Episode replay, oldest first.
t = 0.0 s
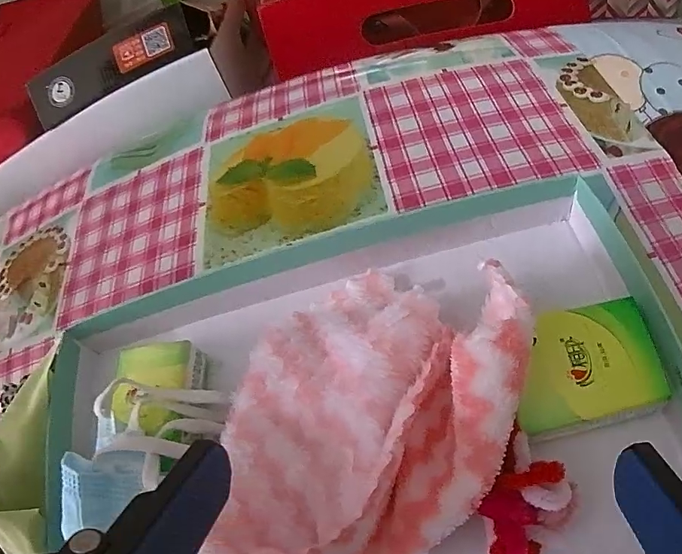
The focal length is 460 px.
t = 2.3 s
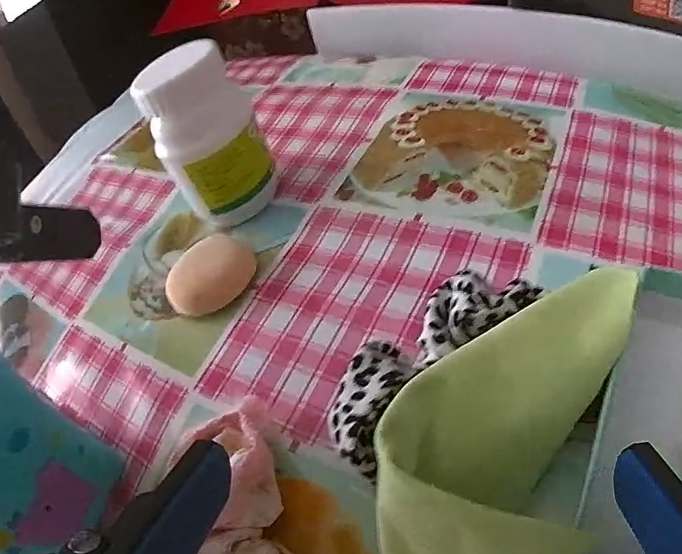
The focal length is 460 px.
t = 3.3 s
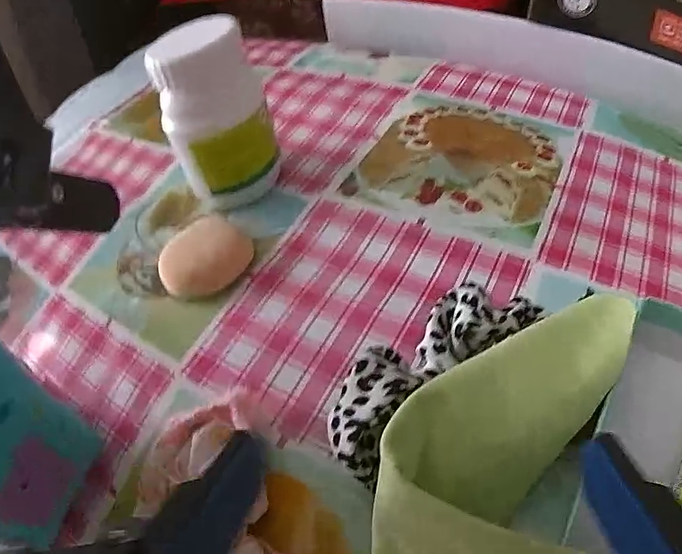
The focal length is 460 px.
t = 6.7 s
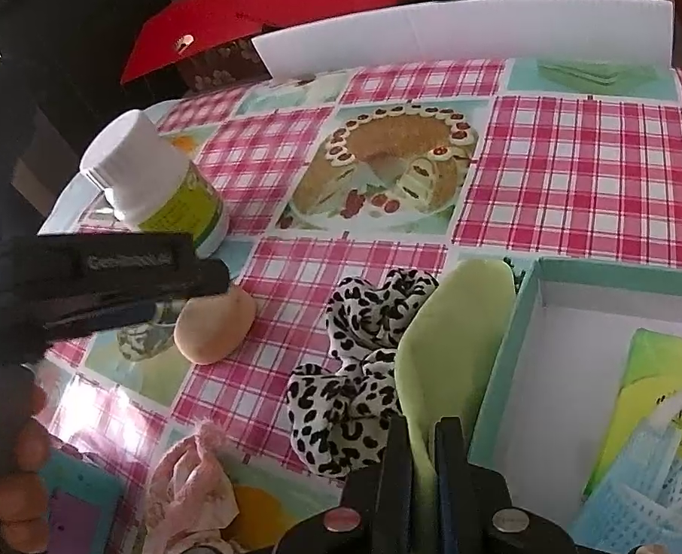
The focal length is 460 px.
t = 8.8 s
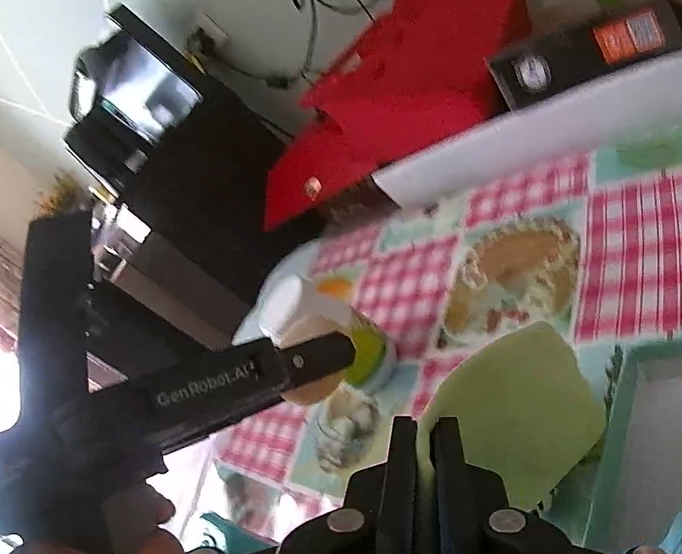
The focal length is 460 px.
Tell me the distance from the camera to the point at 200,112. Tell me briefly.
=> About 81.9 cm from the camera.
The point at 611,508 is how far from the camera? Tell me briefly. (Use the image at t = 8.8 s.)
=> Roughly 15.5 cm.
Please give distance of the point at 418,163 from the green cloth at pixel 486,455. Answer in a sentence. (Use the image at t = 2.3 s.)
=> It comes to 18.7 cm.
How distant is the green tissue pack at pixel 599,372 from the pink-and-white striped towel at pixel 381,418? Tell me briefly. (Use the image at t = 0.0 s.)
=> roughly 8.2 cm
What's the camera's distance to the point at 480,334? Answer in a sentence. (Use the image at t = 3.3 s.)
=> I'd estimate 15.6 cm.
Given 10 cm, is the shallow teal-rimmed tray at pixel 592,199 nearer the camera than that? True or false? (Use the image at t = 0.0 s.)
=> false
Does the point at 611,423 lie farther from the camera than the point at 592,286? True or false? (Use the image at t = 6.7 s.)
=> false
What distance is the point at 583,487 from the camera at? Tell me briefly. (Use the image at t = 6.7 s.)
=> Estimated at 13.3 cm.
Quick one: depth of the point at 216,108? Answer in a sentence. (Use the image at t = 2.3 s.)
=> The point at 216,108 sits about 22.2 cm away.
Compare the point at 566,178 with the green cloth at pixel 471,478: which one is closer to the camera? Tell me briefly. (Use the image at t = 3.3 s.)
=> The green cloth at pixel 471,478, it seems.
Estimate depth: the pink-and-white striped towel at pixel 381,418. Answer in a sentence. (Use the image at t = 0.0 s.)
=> That's 15.4 cm.
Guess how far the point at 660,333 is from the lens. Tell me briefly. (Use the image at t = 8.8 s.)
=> 20.2 cm, roughly.
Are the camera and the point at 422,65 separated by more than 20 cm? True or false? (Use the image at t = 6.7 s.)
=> true
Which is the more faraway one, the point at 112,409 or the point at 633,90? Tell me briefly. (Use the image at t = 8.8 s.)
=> The point at 633,90.
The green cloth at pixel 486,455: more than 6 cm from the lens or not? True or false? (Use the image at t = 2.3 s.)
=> true
